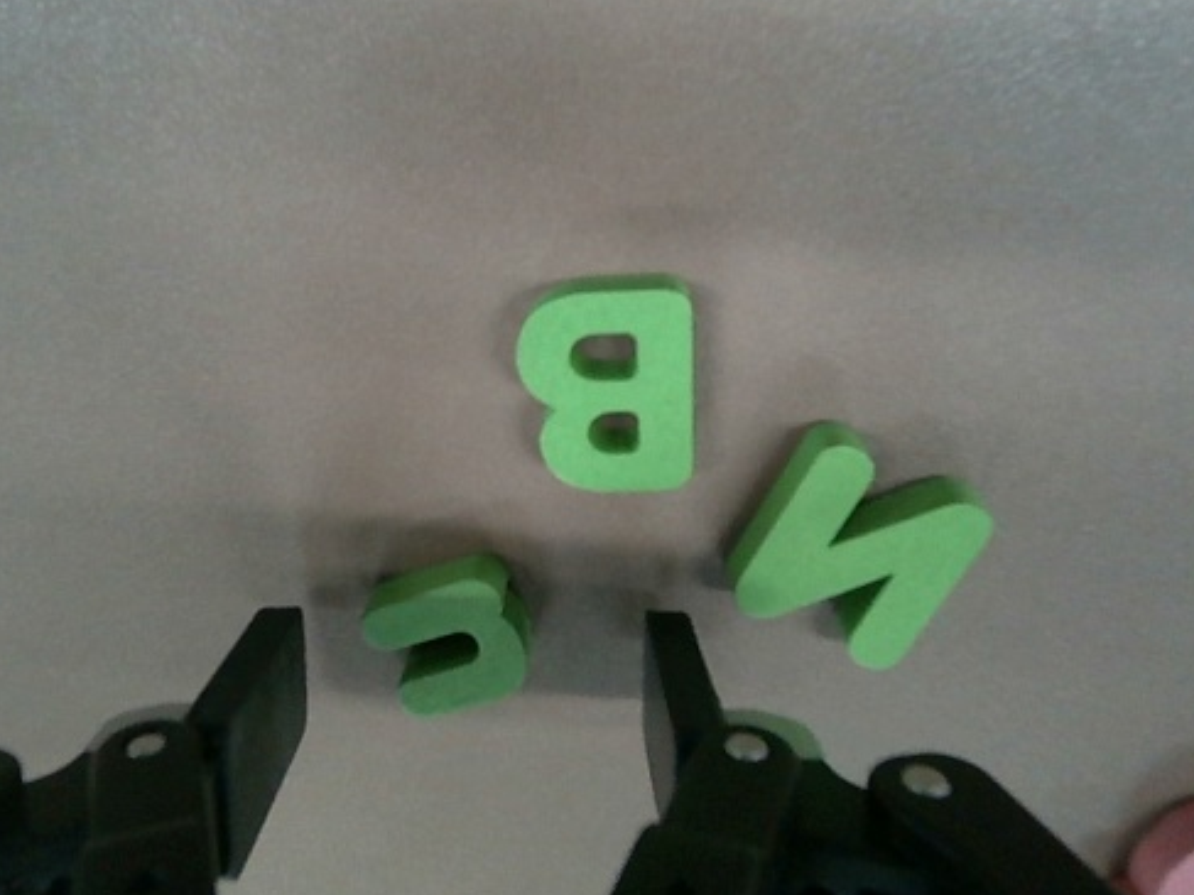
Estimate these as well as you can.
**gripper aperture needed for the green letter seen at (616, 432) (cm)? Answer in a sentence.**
The green letter seen at (616, 432) is approximately 2.4 cm in width.

